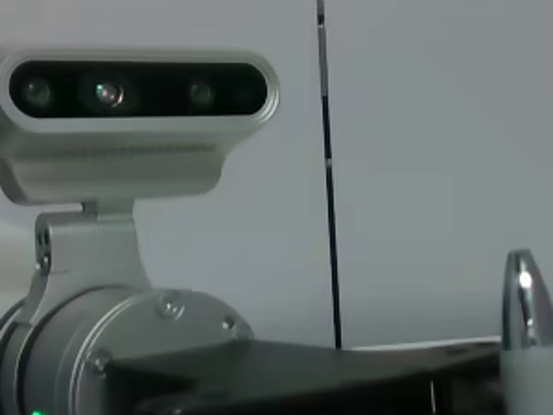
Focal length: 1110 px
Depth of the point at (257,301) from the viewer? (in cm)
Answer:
75.9 centimeters
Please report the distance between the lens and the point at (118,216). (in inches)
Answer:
13.4 inches
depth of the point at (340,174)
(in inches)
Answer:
29.0 inches
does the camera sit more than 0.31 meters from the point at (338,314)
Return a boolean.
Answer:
true
